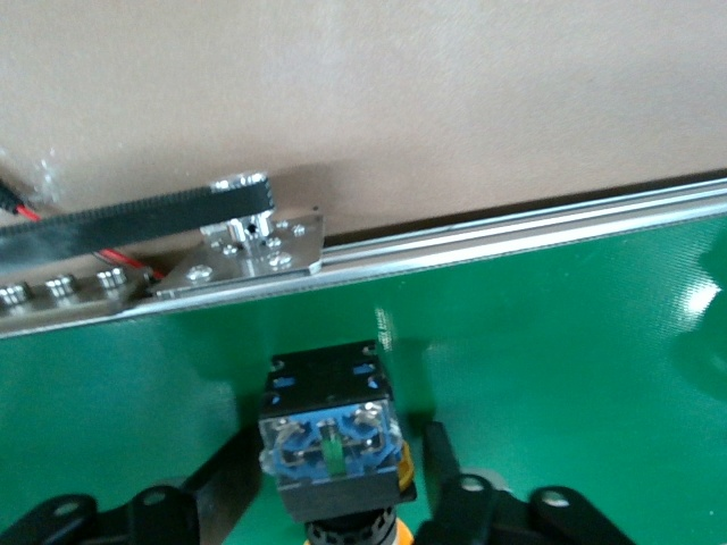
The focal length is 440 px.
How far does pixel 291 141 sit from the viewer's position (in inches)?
6.88

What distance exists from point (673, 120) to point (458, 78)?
3.82 inches

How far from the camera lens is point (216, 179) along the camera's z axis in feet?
0.584

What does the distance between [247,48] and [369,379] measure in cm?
12.8

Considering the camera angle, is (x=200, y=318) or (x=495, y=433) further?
(x=495, y=433)

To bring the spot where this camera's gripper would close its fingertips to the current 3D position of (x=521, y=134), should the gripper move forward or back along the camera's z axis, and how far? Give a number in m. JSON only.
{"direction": "forward", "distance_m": 0.019}

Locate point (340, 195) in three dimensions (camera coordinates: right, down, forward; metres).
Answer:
(-0.011, -0.034, 0.185)

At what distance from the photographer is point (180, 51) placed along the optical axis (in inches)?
6.29

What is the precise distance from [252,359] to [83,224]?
0.064 meters

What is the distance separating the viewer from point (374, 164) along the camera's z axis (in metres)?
0.181

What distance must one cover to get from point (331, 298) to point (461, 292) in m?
0.038

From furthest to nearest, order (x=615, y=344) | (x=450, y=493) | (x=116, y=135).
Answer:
(x=116, y=135) > (x=615, y=344) > (x=450, y=493)

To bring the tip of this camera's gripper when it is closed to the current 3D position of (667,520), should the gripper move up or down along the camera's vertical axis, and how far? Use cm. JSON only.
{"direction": "down", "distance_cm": 3.5}

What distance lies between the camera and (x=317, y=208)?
0.185m

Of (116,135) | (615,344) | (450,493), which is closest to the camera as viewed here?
(450,493)

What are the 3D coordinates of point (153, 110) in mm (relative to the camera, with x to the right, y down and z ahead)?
(-81, -63, 166)

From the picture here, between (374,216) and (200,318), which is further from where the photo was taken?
(374,216)

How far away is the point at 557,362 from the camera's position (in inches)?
5.61

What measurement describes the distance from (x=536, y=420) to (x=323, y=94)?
0.143 m

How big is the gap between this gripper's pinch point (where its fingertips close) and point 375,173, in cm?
10.8

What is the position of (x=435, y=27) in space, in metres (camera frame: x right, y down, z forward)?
(0.026, -0.094, 0.165)

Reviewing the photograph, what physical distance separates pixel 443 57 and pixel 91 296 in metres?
0.148

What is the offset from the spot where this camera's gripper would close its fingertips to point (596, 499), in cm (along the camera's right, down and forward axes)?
(9.8, 2.3, 0.3)

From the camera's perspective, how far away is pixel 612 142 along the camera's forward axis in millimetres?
188

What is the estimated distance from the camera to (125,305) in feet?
0.405

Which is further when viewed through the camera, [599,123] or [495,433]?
[599,123]

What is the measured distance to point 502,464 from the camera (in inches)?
6.15
